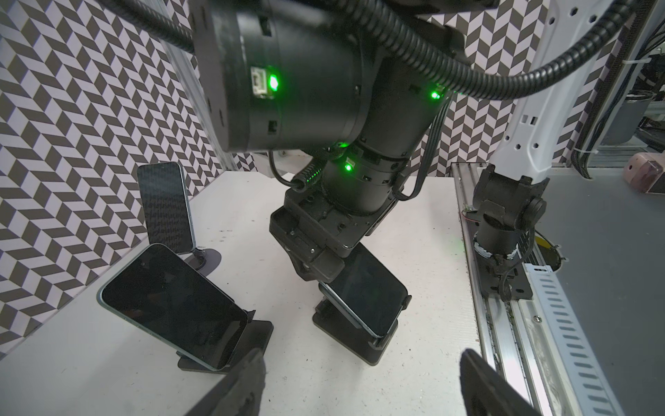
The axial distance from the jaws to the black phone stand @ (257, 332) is 17.9cm.
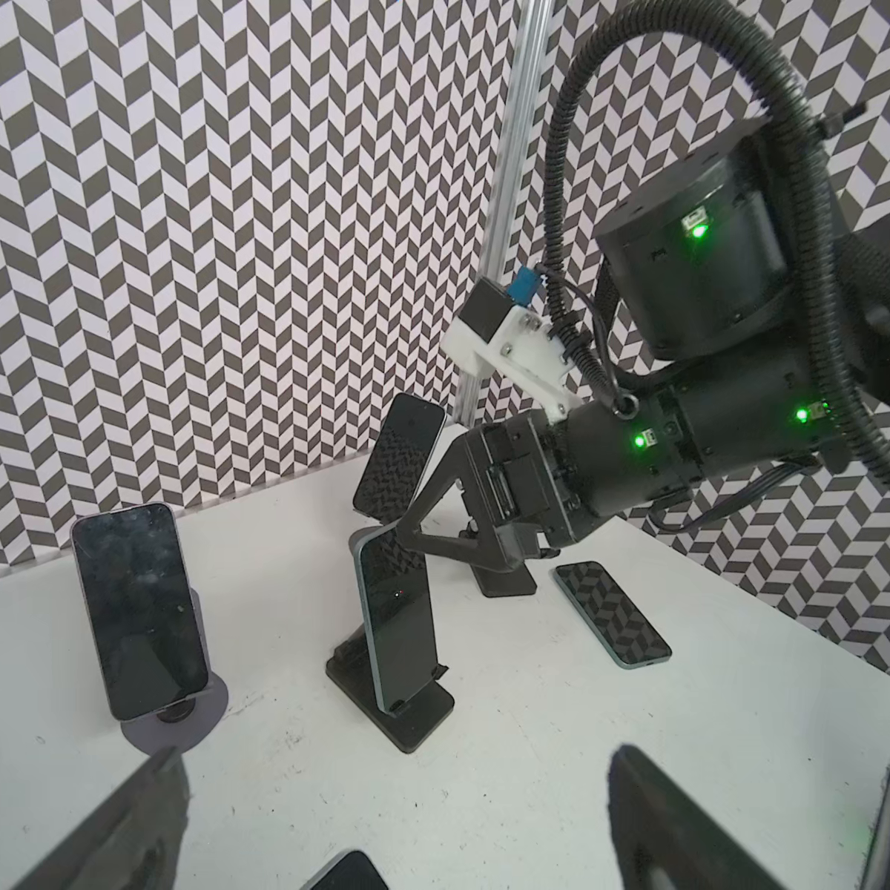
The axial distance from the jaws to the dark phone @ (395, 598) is 26.9cm.
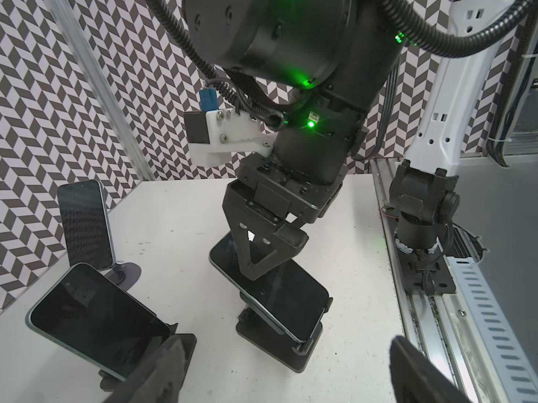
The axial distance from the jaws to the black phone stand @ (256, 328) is 18.5cm.
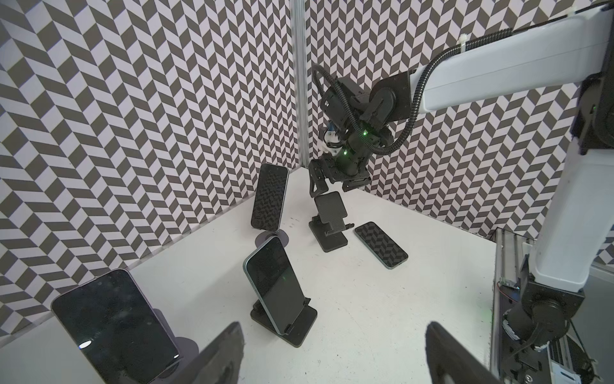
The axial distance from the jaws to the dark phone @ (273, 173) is 42.6cm.
